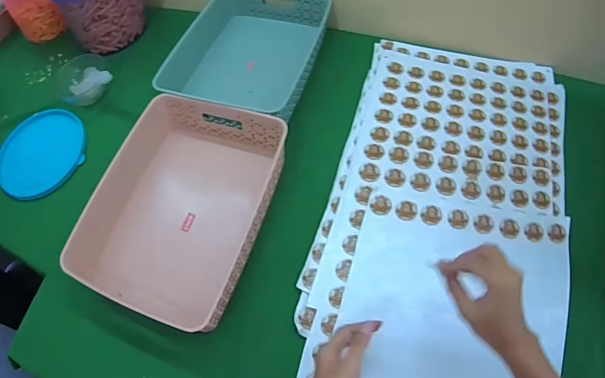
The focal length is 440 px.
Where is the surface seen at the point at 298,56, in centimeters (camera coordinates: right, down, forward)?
(-0.7, -23.8, 76.6)

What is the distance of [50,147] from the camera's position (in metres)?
0.697

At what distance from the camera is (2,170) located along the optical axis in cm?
66.4

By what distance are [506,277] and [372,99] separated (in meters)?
0.434

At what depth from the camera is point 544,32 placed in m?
1.593

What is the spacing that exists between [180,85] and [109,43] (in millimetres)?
256

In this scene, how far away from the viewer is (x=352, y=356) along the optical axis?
404 mm

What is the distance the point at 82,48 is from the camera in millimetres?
819

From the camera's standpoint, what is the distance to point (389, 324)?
527 millimetres

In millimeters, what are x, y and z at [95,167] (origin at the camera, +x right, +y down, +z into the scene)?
(-358, -27, 699)

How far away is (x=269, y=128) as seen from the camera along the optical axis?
63.4 cm

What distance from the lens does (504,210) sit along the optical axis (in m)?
0.592

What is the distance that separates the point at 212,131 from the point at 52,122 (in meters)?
0.338

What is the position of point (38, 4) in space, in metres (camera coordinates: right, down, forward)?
(-0.632, -0.416, 0.829)

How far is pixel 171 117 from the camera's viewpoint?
2.197 ft
